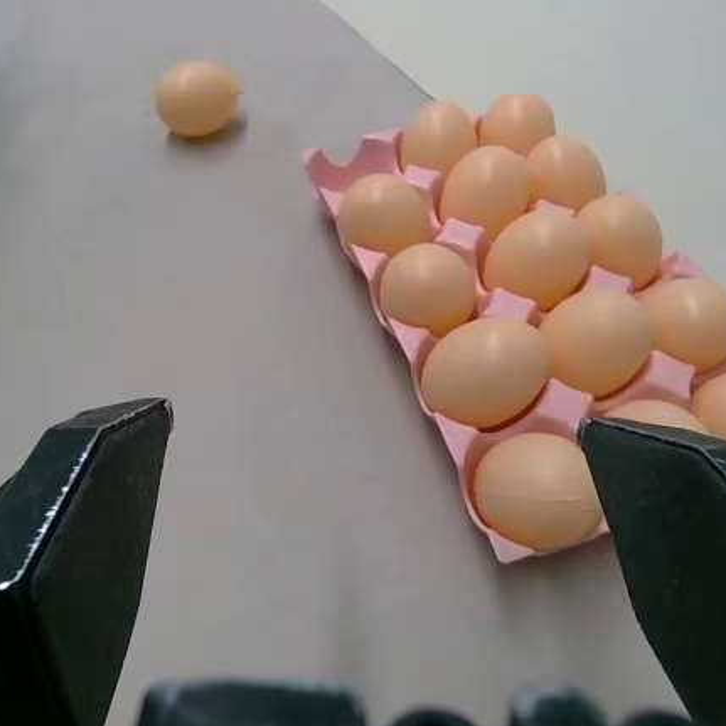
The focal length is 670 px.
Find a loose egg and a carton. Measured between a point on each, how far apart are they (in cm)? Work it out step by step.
Loose egg: at (197, 98), depth ≈ 35.8 cm
Carton: at (469, 438), depth ≈ 23.3 cm
Offset in the image plane ≈ 21.3 cm
Depth offset = 35.8 − 23.3 = 12.5 cm
Total distance = √(offset in the image plane² + depth offset²) = √(21.3² + 12.5²) = 24.7 cm
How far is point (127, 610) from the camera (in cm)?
7.9
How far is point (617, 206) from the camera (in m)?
0.282
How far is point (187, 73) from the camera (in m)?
0.357
